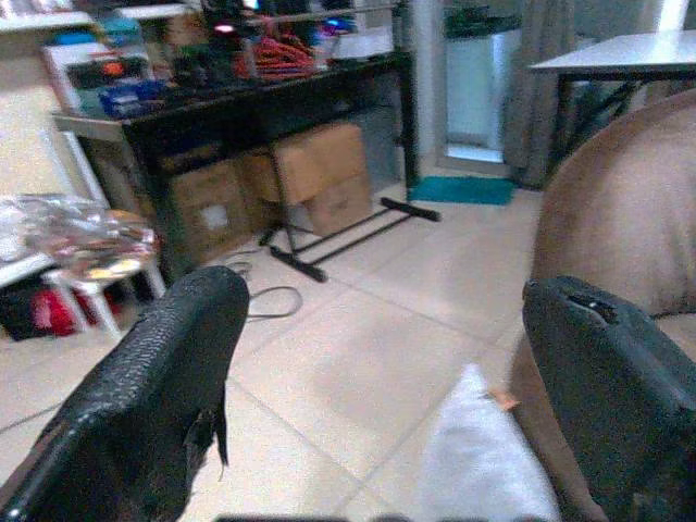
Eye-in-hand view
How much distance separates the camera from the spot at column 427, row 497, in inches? 25.7in
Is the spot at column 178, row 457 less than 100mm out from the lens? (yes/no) yes
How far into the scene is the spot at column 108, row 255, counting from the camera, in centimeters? 137.3cm
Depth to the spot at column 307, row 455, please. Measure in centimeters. 103.5cm
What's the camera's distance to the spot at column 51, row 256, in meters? 1.367m
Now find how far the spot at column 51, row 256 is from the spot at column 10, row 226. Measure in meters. 0.285m
